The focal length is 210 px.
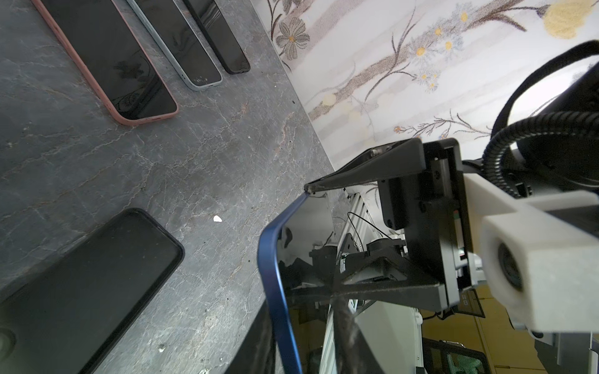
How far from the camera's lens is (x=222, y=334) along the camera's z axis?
0.806 feet

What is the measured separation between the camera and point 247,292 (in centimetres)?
28.8

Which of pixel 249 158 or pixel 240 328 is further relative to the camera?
pixel 249 158

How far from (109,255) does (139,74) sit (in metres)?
0.198

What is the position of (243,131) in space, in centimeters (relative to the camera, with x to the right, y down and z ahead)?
(-11.5, -9.0, 38.1)

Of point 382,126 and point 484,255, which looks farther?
point 382,126

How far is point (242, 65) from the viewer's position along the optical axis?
0.427 meters

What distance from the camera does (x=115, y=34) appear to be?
0.810 feet

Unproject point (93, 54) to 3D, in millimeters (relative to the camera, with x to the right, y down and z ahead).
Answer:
(-227, -130, 222)

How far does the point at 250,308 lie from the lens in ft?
0.935

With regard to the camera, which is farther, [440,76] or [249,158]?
[440,76]

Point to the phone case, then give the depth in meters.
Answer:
(90,284), 0.175 meters

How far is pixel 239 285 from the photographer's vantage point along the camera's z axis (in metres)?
0.282

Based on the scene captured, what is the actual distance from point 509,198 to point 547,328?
0.161ft

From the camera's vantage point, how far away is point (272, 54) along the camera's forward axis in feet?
1.858

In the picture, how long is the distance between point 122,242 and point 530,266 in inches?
11.15

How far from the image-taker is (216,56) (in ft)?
1.258

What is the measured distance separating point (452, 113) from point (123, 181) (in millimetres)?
707
